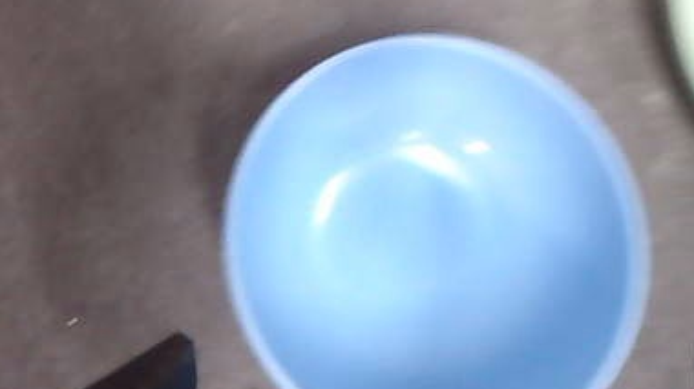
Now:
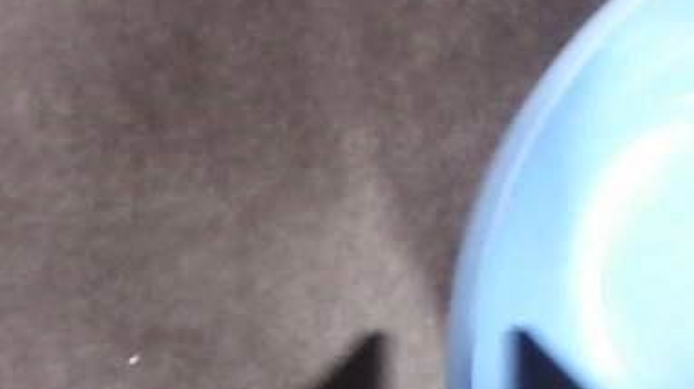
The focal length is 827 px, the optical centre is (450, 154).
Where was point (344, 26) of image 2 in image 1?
[184, 137]
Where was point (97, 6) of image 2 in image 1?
[51, 136]
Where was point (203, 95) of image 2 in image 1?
[109, 177]
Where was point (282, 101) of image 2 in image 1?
[152, 177]
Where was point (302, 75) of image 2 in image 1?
[163, 163]
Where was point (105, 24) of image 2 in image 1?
[55, 145]
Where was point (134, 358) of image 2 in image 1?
[73, 321]
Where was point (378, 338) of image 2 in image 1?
on the gripper
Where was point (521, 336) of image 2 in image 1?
on the gripper
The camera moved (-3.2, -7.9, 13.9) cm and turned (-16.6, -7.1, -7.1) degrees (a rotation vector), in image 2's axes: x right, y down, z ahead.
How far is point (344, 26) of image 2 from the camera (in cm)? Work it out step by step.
Match in image 1: (184, 137)
Lens distortion: small
Without the rotation = (184, 137) rotated by (16.6, 7.1, 7.1) degrees = (302, -134)
Shift in y = -134 - 26 = -160 px
Pixels from centre = -134 - 154 = -288 px
Depth = (focal length * move down - pixels from centre * move ahead) / shift = (827 * (-7.9) - (-288) * 13.9) / (-160) = (-6533.3 - (-4003.2)) / (-160) = -2530.1 / (-160) = 15.8 cm
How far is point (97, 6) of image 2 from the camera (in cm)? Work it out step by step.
Match in image 1: (51, 136)
Lens distortion: small
Without the rotation = (51, 136) rotated by (16.6, 7.1, 7.1) degrees = (173, -149)
Shift in y = -149 - 6 = -155 px
Pixels from centre = -149 - 154 = -303 px
Depth = (focal length * move down - pixels from centre * move ahead) / shift = (827 * (-7.9) - (-303) * 13.9) / (-155) = (-6533.3 - (-4211.7)) / (-155) = -2321.6 / (-155) = 15.0 cm
